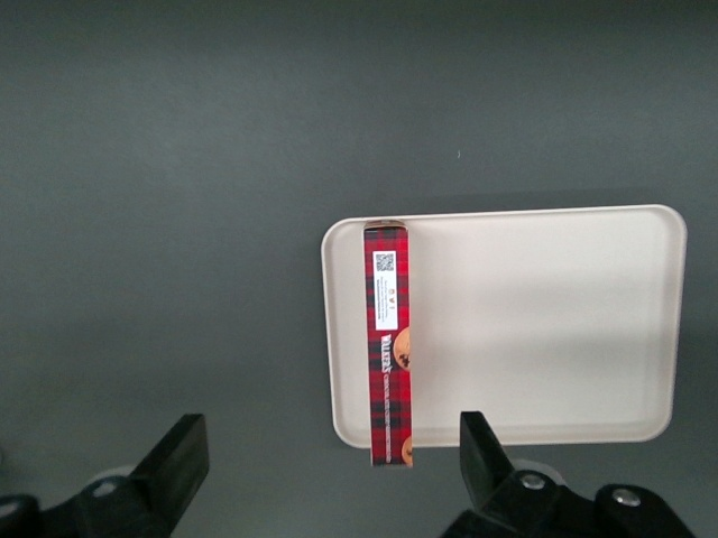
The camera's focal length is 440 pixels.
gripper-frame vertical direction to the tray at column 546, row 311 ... down
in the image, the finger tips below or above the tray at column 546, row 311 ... below
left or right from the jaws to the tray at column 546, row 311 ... right
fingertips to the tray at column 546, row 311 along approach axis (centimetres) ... 28.3
